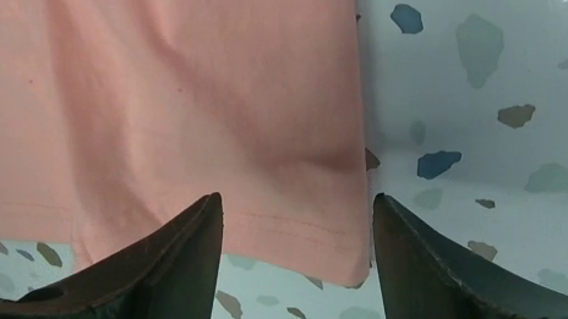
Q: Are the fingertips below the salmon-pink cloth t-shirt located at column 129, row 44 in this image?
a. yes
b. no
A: a.
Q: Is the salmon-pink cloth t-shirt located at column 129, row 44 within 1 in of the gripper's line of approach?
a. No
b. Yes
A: a.
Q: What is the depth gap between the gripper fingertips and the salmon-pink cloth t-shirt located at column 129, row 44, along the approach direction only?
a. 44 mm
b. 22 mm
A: a.
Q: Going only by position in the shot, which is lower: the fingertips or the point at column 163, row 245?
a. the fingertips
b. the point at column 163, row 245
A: b.
